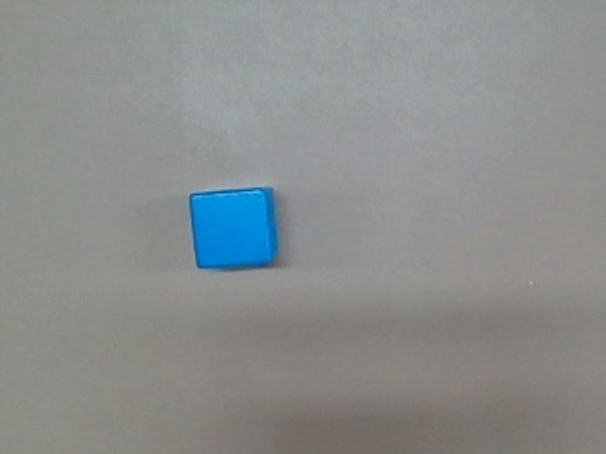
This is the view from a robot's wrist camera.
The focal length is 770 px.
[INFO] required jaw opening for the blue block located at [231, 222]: 2.1 inches
